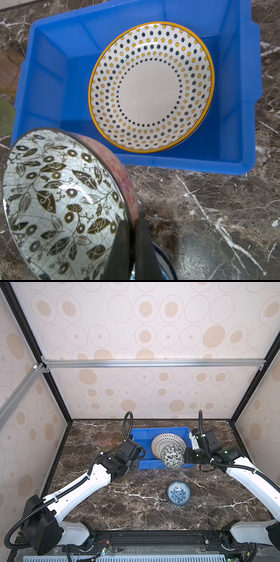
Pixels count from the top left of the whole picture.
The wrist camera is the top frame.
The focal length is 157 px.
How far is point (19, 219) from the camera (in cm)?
13.2
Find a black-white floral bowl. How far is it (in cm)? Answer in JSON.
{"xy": [59, 201], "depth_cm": 15.2}
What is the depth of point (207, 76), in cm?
22.7
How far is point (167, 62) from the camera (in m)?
0.272
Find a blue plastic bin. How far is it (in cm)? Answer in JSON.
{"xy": [54, 72], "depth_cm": 34.6}
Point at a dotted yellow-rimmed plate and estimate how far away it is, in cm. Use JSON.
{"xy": [151, 87], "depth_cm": 27.7}
